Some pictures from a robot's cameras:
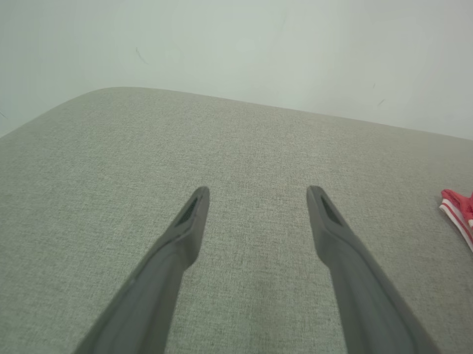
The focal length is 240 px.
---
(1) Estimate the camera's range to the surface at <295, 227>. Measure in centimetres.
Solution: 19.9
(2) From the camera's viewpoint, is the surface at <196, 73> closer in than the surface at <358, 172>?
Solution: no
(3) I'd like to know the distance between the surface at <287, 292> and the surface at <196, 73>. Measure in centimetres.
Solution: 55.5
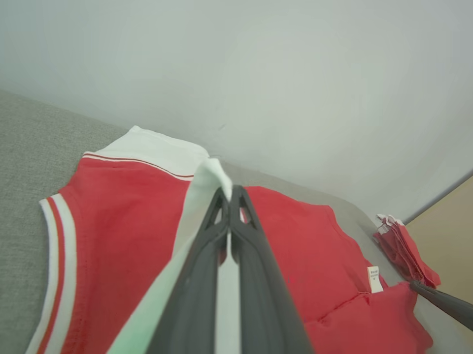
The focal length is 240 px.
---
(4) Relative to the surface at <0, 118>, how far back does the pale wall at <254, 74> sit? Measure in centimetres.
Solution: 27.4
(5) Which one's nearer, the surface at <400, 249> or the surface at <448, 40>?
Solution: surface at <400, 249>
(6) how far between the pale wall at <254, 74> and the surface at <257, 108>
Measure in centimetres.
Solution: 7.3
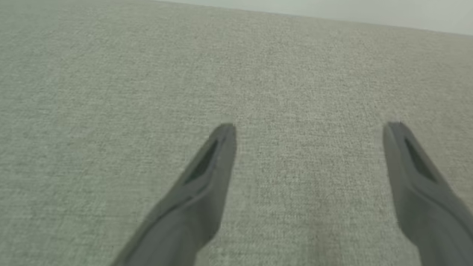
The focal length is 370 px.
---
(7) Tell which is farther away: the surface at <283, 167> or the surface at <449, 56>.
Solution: surface at <449, 56>
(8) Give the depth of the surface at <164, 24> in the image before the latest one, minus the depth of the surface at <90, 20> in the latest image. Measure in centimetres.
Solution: 6.9
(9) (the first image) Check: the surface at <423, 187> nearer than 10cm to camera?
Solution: no
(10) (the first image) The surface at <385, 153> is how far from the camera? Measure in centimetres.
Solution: 30.8
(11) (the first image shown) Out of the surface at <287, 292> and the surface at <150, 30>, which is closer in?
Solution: surface at <287, 292>
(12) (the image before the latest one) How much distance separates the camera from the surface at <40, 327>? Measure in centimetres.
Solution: 11.6
